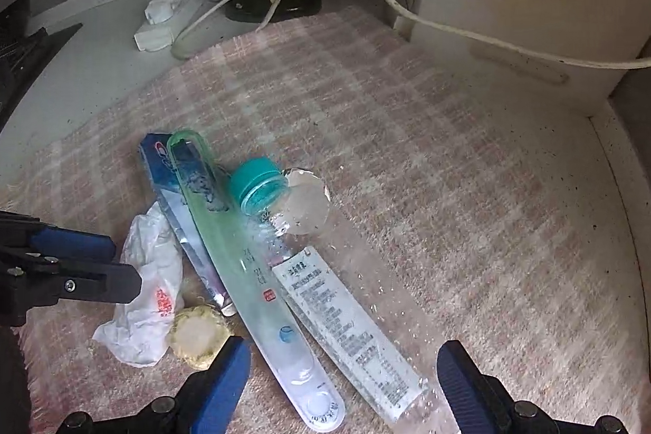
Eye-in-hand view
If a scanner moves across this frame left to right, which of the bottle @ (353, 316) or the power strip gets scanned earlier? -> the power strip
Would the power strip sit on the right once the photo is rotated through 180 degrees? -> yes
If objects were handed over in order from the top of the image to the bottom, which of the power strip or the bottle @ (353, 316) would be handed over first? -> the power strip
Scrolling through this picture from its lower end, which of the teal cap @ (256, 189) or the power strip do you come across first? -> the teal cap
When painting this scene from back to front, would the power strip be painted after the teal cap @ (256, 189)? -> no
